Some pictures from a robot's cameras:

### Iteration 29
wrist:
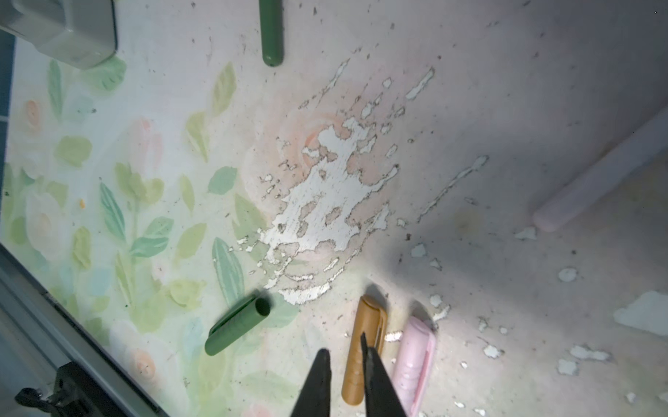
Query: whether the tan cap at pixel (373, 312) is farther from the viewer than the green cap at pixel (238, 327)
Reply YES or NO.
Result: NO

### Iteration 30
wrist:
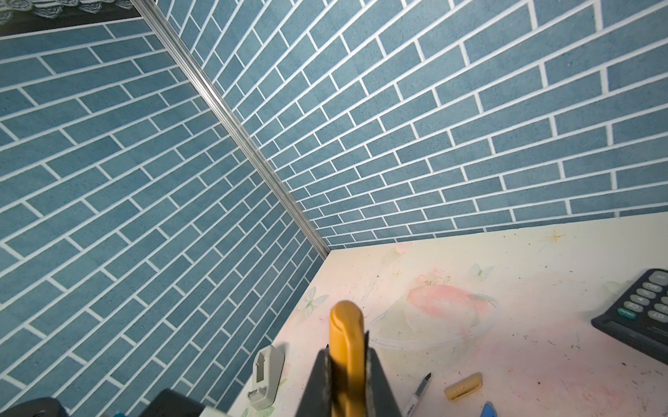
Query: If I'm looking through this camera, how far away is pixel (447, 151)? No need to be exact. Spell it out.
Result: Five hundred eighteen millimetres
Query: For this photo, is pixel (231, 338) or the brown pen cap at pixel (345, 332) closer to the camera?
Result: The brown pen cap at pixel (345, 332)
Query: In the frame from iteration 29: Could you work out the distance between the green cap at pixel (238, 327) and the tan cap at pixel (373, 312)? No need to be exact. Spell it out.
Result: Ninety-one millimetres
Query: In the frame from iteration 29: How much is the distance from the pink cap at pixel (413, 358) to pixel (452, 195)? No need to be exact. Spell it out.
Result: Seventy-nine millimetres
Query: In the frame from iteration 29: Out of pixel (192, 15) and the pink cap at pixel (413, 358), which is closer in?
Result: The pink cap at pixel (413, 358)
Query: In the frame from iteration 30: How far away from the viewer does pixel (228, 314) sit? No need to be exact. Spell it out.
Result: Six hundred ninety millimetres
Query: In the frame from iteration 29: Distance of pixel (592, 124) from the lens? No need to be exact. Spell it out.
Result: Ninety-nine millimetres
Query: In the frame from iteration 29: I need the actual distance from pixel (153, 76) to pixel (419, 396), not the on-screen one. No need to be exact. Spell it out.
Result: Two hundred fifty-nine millimetres
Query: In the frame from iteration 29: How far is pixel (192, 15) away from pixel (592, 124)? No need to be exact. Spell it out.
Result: Two hundred twenty-seven millimetres
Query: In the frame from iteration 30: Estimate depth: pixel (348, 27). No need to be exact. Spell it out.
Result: Four hundred eighty-one millimetres
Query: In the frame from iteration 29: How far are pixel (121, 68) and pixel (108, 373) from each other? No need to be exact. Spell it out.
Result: Two hundred fifty-seven millimetres
